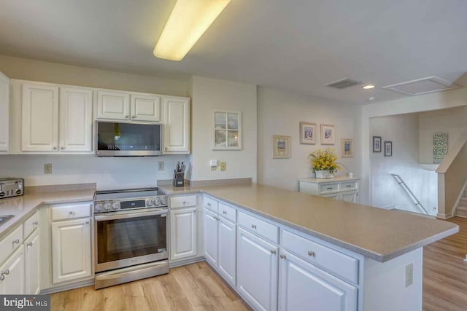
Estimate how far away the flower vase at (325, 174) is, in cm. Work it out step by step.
Edges: (315, 174), (334, 174)
Actual size ~ 34.5 cm
Size in the image = 334 - 315 = 19 px
Focal length ~ 240 px
Distance from the camera = focal length * actual size / size in the image = 240 * 34.5 / 19 = 435.8 cm
